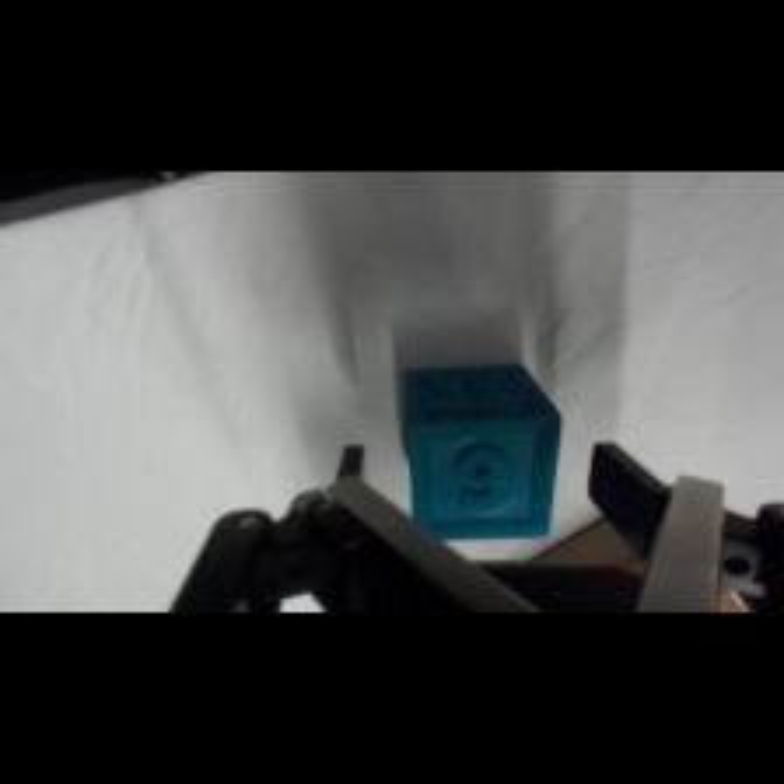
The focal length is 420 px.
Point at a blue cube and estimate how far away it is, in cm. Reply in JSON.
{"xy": [484, 446], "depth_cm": 15.9}
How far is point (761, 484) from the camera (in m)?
0.218
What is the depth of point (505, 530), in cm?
17.1
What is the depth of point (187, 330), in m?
0.194
